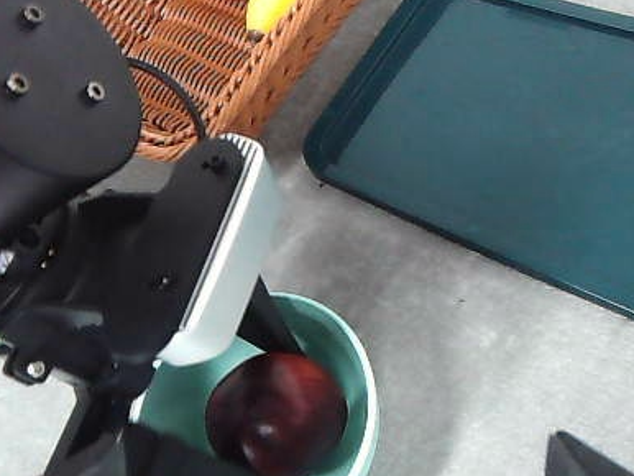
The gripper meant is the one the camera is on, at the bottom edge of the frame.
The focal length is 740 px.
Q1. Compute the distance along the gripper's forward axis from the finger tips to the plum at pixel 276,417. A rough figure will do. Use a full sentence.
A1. The remaining forward travel before the fingers are even with the plum at pixel 276,417 is 0.15m.

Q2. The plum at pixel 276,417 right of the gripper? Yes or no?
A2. no

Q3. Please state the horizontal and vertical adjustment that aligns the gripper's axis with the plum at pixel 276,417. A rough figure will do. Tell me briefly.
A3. Shift 0.02m left and 0.09m down.

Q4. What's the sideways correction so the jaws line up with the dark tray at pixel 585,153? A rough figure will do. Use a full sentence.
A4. The lateral move that lines the hand up with the dark tray at pixel 585,153 is 0.13m right.

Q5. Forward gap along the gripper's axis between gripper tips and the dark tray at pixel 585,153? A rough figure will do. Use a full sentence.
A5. The approach-axis offset between the TCP and the dark tray at pixel 585,153 is 0.29m.

